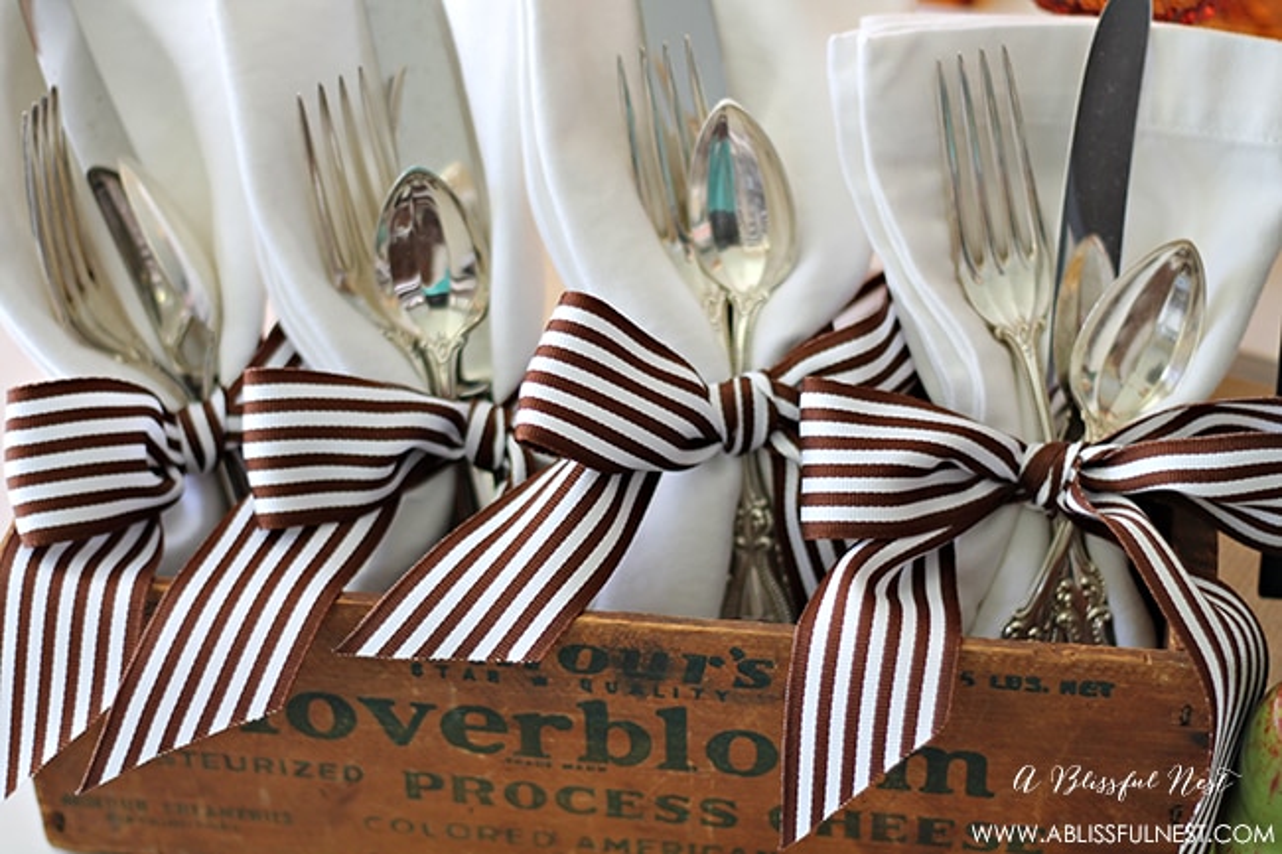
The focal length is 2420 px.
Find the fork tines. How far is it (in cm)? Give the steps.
Pixel: (989, 166)
Edges: (979, 54), (1000, 263)
Apparent span = √((1000 - 979)² + (263 - 54)²) = 210 px
True span ≈ 5.4 cm
Distance from the camera = focal length · true span / apparent span = 2420 · 5.4 / 210 = 62.2 cm
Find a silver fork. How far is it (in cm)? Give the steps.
Pixel: (1008, 296)
Edges: (961, 60), (1068, 640)
Apparent span = √((1068 - 961)² + (640 - 60)²) = 590 px
True span ≈ 15.1 cm
Distance from the camera = focal length · true span / apparent span = 2420 · 15.1 / 590 = 61.9 cm
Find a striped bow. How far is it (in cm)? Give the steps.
Pixel: (610, 478)
Edges: (346, 651), (882, 284)
Apparent span = √((882 - 346)² + (651 - 284)²) = 650 px
True span ≈ 16.0 cm
Distance from the camera = focal length · true span / apparent span = 2420 · 16.0 / 650 = 59.6 cm
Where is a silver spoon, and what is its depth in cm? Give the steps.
Pixel: (748, 283)
Edges: (732, 101), (760, 618)
Apparent span = √((760 - 732)² + (618 - 101)²) = 518 px
True span ≈ 13.5 cm
Distance from the camera = focal length · true span / apparent span = 2420 · 13.5 / 518 = 63.1 cm
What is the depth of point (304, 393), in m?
0.612
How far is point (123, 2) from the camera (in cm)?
66.0
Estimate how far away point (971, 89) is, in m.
0.620
